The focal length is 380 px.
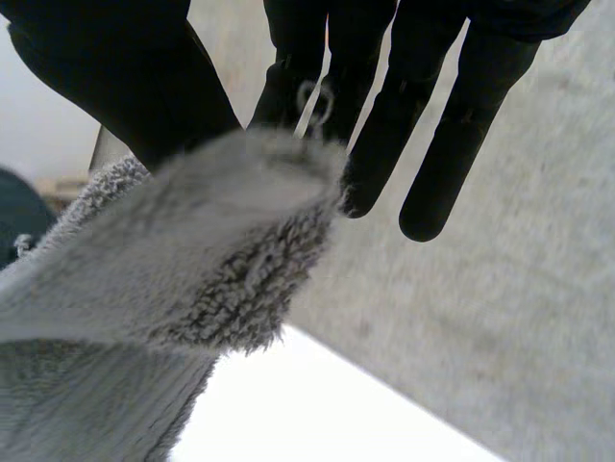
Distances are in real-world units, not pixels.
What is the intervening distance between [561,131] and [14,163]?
104.6cm

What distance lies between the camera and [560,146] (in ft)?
1.82

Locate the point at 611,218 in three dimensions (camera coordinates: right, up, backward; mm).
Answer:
(440, 13, -536)

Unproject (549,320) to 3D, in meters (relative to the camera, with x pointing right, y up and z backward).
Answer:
(0.376, -0.143, -0.576)

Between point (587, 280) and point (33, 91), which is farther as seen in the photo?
point (33, 91)

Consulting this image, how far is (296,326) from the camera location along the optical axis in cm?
75.2

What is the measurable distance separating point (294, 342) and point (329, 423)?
0.18 meters

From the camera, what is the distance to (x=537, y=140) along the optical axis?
1.856ft

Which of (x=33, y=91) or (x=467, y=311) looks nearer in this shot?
(x=467, y=311)

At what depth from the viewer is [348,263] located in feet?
2.30

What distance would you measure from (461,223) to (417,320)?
0.601 ft

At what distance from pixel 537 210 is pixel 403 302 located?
0.846 feet

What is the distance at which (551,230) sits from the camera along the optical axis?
0.57 meters

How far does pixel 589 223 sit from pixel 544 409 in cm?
29.5

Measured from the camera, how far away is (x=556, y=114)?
0.55 meters

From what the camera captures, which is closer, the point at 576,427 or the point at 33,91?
the point at 576,427

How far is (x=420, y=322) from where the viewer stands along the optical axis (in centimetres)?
65.4

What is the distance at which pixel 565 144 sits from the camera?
1.812 ft

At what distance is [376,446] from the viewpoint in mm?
520

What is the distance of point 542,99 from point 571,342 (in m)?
0.37

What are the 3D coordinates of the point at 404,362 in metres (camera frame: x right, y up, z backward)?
(0.178, -0.239, -0.671)
